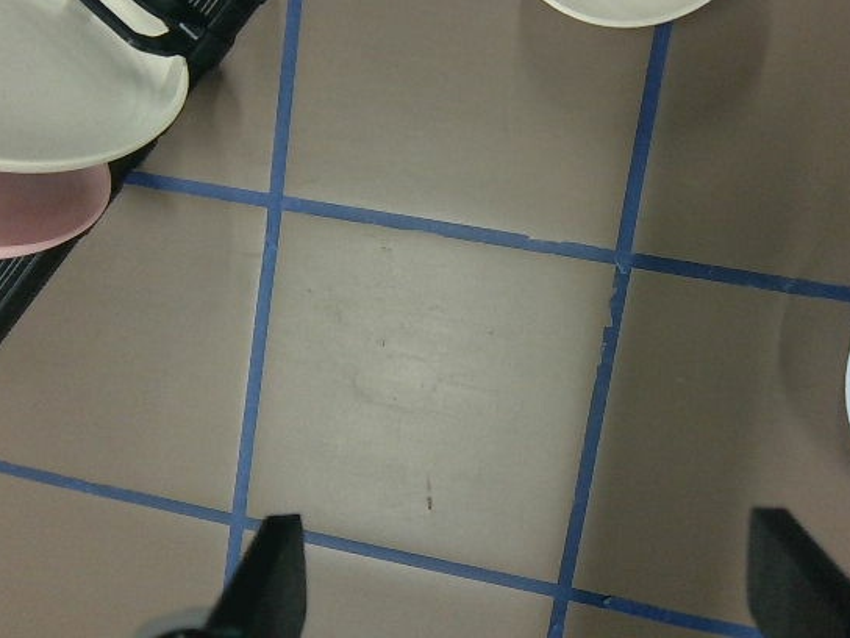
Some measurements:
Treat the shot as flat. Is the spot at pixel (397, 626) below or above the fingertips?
Below.
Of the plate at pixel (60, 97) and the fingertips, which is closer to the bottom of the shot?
The fingertips.
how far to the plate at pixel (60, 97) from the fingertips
406 millimeters.
